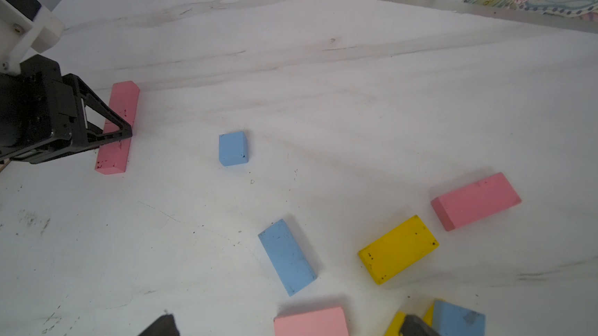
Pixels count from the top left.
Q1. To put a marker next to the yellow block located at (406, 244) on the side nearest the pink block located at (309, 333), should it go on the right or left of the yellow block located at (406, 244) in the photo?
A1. left

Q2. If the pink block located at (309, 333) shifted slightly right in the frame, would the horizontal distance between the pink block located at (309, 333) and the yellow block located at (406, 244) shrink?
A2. yes

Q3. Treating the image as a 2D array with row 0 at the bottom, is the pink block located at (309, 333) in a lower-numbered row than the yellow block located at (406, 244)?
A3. yes

